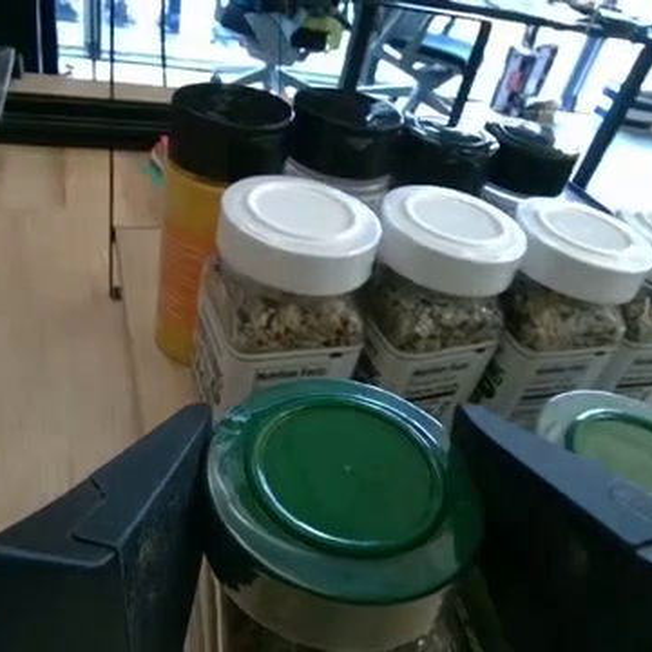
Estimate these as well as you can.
fingertips → the green-lidded jar at pixel column 326, row 475: 2.1 centimeters
